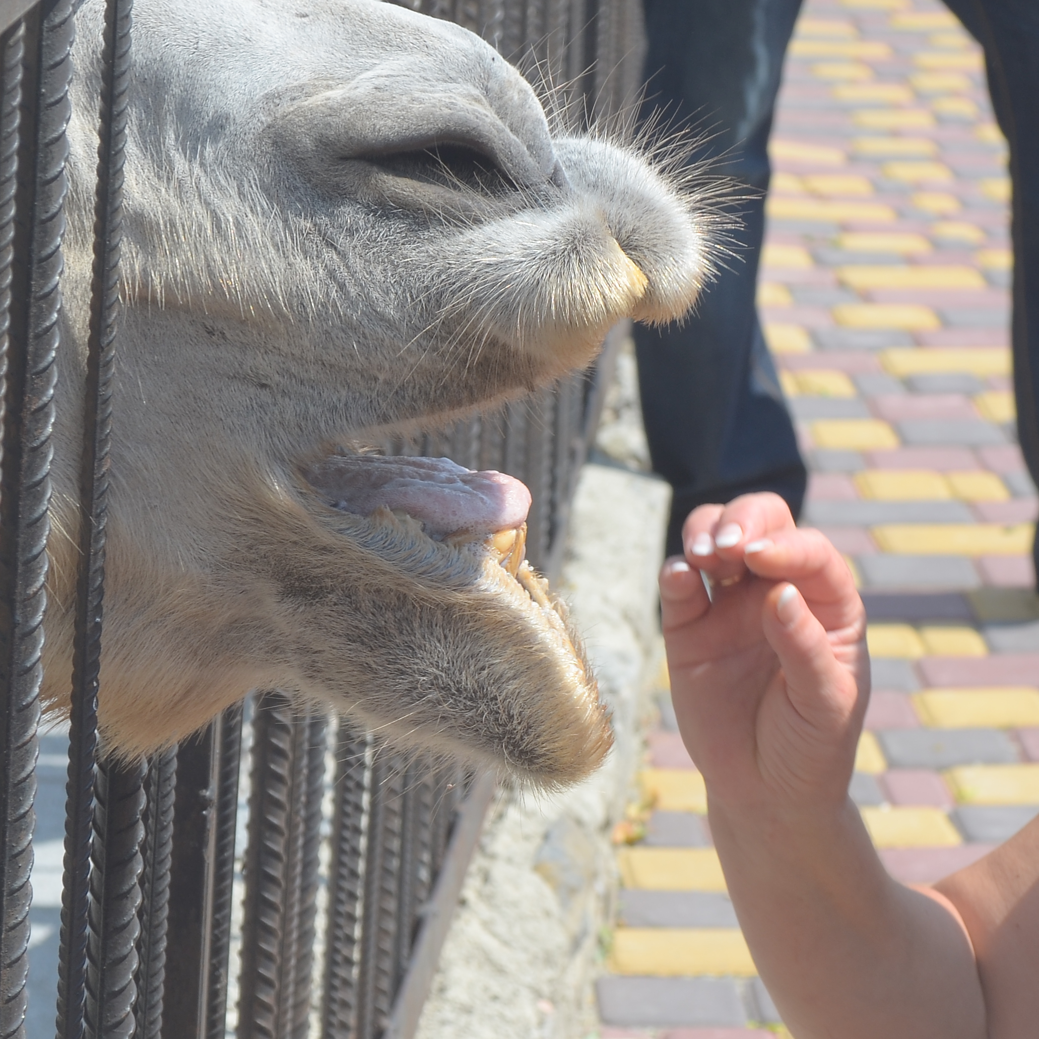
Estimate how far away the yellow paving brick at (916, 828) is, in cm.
414.5
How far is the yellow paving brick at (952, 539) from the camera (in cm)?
520.7
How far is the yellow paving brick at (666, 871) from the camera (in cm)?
407.0
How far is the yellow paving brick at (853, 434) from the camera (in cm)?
564.5
